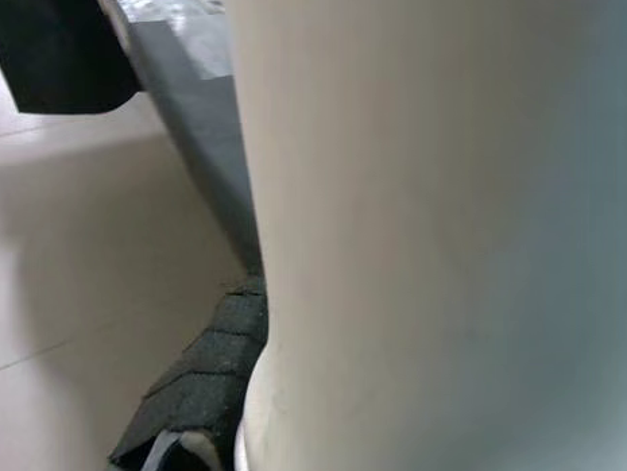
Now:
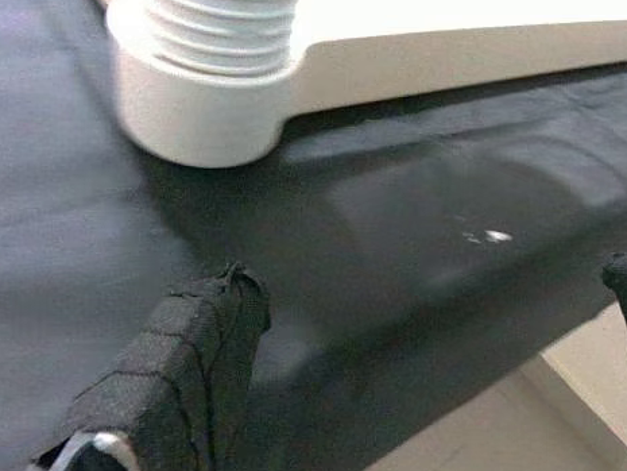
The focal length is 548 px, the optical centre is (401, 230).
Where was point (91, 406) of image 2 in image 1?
on the gripper
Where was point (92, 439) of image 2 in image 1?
on the gripper
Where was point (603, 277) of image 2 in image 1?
on the gripper
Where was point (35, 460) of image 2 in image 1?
on the gripper
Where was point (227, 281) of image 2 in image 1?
on the gripper
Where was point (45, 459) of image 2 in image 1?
on the gripper
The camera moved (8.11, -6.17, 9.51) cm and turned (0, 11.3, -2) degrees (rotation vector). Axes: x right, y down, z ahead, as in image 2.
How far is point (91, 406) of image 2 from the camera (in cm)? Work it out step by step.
Same point in image 1: it moves with the camera, so can't triangulate
Estimated depth ~ 6.1 cm
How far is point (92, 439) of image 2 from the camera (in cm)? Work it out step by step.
Same point in image 1: it moves with the camera, so can't triangulate
Estimated depth ~ 5.7 cm
